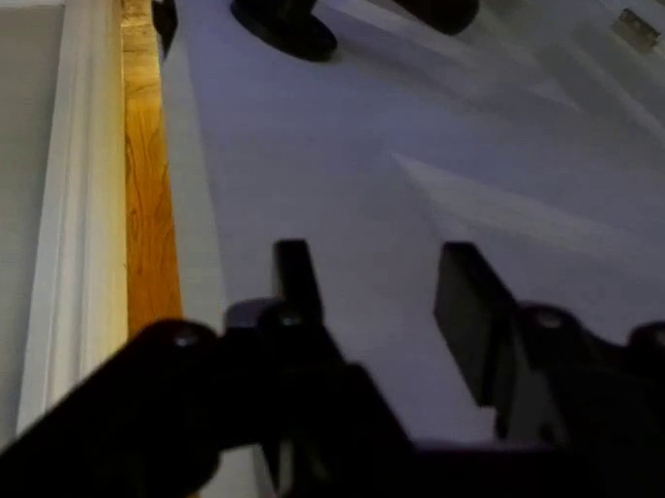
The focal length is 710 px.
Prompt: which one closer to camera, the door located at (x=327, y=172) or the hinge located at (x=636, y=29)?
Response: The door.

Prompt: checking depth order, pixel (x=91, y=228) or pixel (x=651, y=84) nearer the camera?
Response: Pixel (x=91, y=228).

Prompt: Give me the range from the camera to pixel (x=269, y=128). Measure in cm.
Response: 30.6 cm.

